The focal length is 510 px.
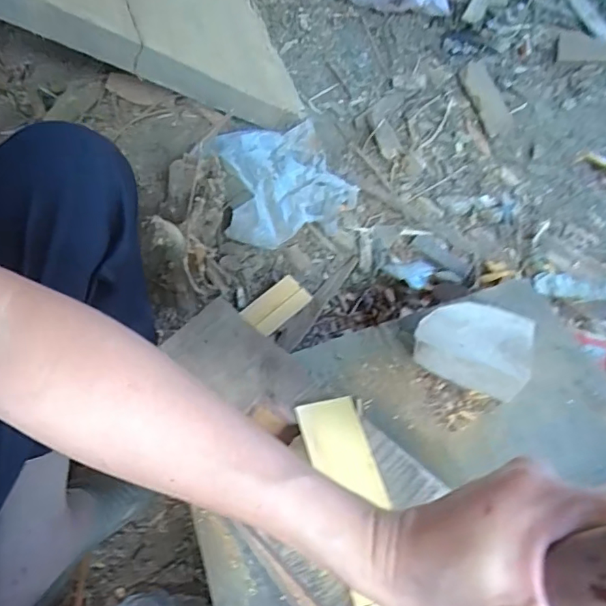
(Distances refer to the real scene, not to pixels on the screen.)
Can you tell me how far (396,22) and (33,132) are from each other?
0.944 metres

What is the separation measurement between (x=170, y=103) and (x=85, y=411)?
0.762 meters

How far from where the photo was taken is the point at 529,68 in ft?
3.530

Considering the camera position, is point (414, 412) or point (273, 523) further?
point (414, 412)

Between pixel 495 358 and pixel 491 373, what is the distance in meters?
0.015

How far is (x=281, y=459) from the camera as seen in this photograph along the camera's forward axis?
9.91 inches

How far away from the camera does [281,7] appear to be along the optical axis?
3.607 ft

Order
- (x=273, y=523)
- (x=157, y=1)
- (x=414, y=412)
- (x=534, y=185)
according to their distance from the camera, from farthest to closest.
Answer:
(x=534, y=185), (x=157, y=1), (x=414, y=412), (x=273, y=523)

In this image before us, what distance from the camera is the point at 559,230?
2.832ft

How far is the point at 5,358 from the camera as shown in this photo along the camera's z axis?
21.9 centimetres

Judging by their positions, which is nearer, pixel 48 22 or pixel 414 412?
pixel 414 412

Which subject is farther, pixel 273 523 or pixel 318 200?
pixel 318 200

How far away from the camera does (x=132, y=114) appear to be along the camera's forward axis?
861mm

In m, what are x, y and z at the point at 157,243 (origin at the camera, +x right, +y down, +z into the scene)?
(-0.184, -0.075, 0.626)

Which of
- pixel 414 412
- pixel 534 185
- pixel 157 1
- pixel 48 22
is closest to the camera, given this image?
pixel 414 412

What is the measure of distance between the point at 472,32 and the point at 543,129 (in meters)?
0.262

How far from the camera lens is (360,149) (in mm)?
903

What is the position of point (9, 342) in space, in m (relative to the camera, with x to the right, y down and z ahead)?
(-0.133, 0.018, 0.221)

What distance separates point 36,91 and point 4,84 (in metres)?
0.085

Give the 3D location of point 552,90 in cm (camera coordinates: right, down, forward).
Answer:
(48.8, -42.4, 105.2)

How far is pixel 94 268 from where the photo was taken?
388 mm

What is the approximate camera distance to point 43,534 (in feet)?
1.526

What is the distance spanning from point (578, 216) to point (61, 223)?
0.822m
